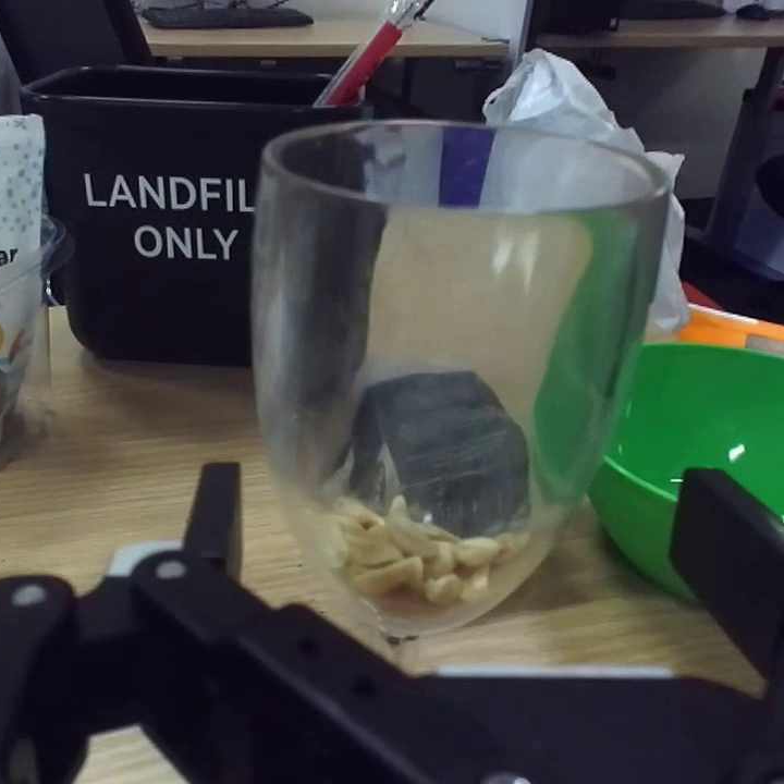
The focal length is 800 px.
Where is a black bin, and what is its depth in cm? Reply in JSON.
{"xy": [162, 132], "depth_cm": 42.2}
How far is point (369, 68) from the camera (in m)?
0.447
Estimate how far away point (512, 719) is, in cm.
8.3
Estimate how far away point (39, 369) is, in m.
0.434
